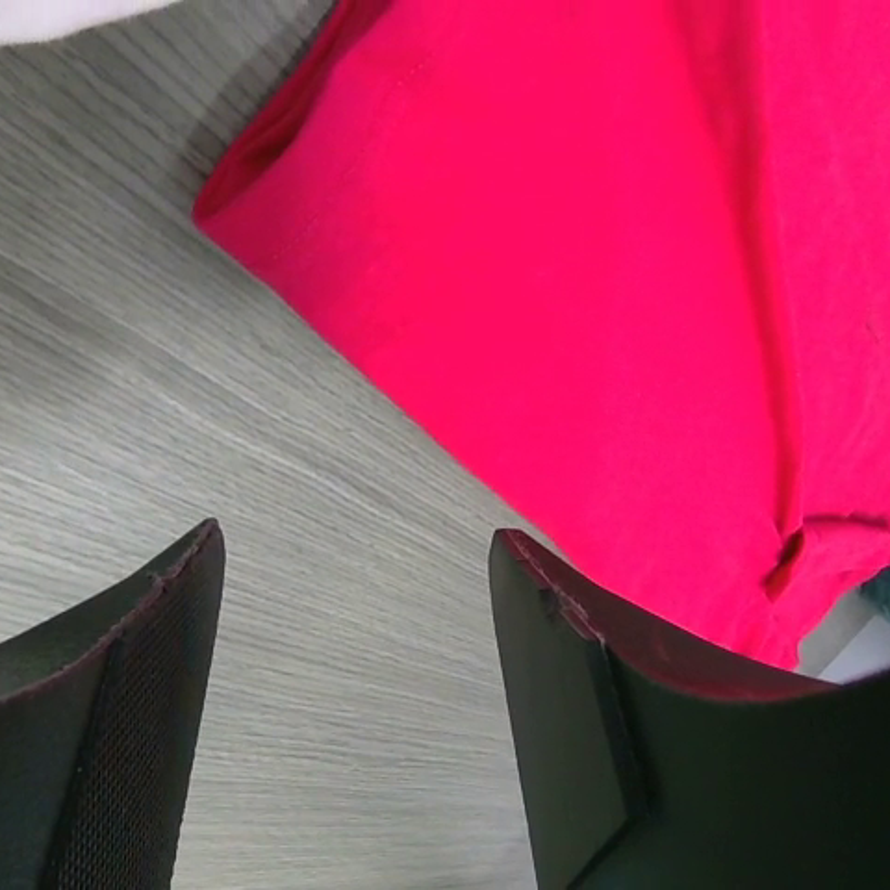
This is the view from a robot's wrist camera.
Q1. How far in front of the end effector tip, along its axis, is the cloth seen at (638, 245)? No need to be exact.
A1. About 12 cm

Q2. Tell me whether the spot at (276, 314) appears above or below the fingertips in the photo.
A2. Above

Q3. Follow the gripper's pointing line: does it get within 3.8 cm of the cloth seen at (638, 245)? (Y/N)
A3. N

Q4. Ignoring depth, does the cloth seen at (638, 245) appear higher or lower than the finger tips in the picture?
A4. Higher

